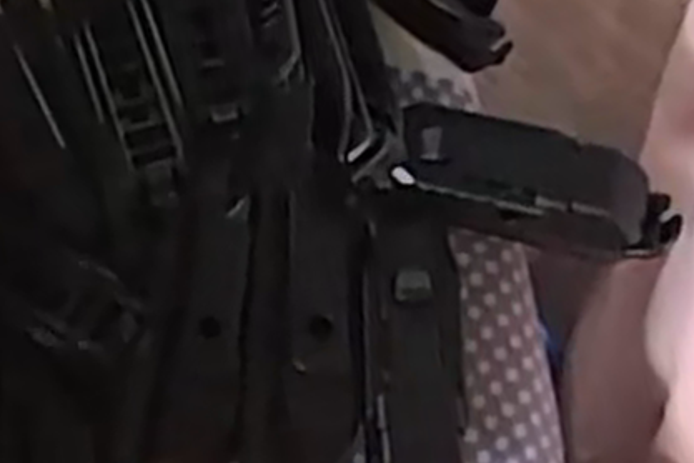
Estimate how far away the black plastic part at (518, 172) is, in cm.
30.7
